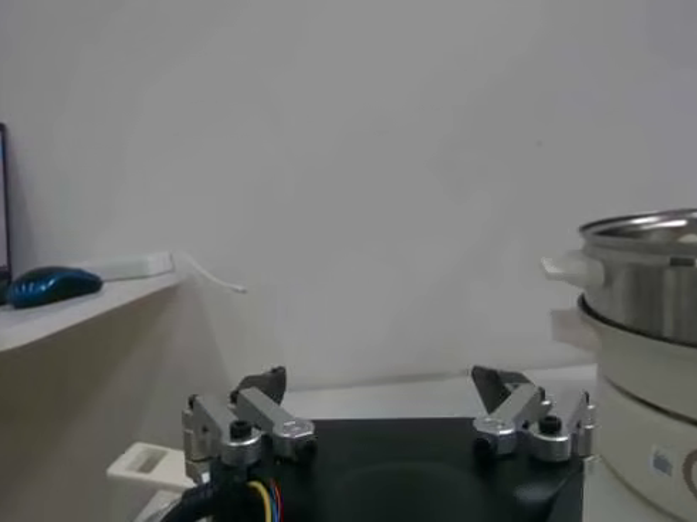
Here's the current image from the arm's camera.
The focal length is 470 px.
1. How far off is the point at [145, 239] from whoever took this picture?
67.0 cm
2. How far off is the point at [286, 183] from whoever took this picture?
65.2 cm
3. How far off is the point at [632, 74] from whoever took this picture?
61.2 cm
